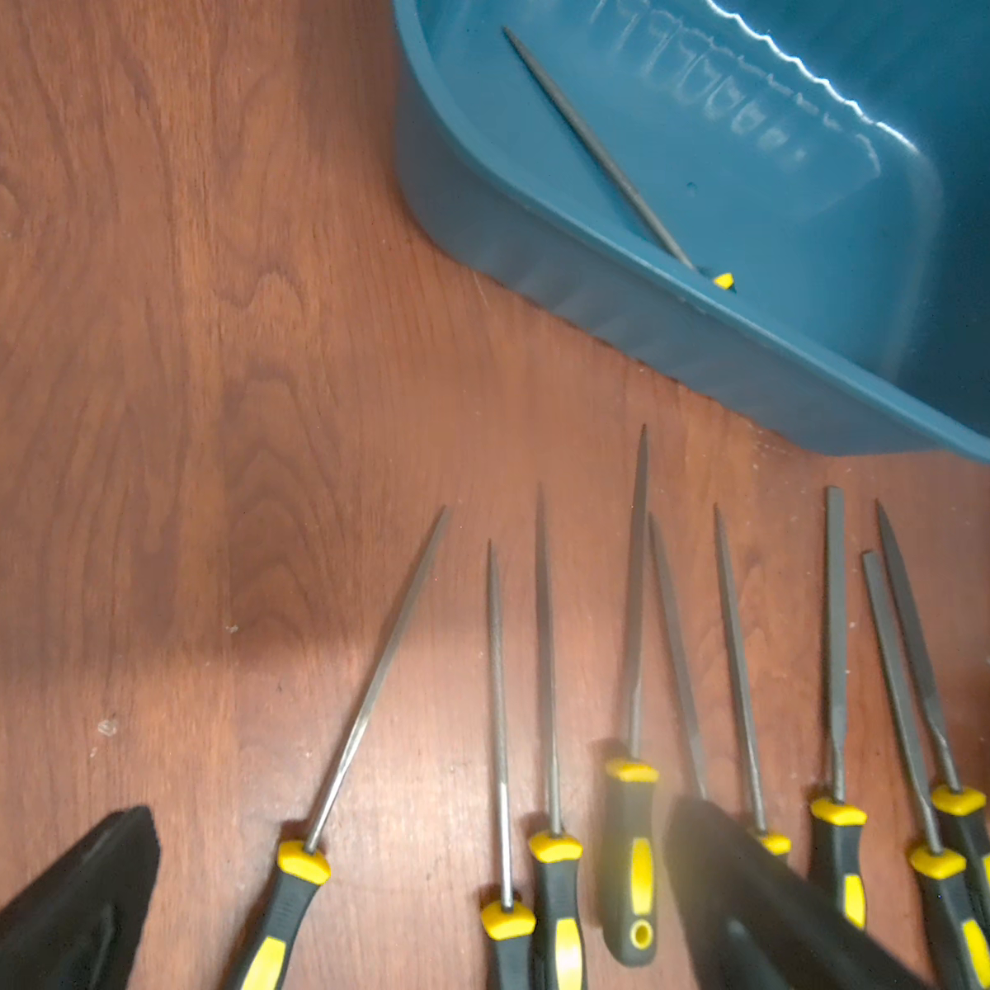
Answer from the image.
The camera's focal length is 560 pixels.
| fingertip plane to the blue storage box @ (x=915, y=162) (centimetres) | 20.3 |
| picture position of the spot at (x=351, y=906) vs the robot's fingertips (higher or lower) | lower |
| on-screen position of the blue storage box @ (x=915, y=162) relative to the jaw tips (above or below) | above |
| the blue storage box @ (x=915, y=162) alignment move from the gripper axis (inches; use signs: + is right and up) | [8.1, 4.0] |
